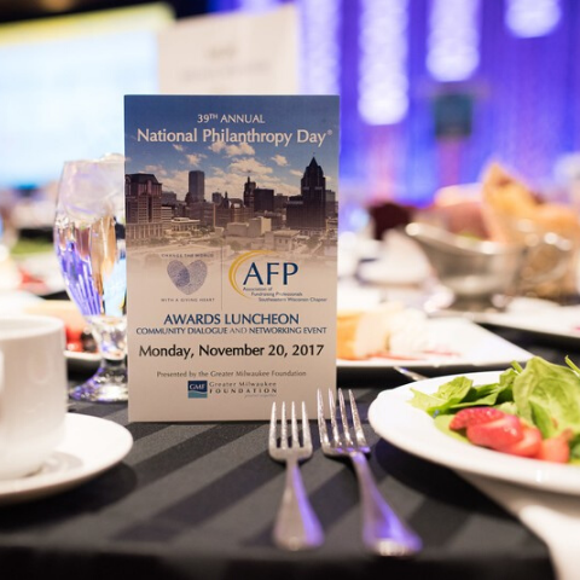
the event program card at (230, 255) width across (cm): 14.0
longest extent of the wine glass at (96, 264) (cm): 18.2
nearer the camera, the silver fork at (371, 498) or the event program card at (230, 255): silver fork
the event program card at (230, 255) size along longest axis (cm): 21.7
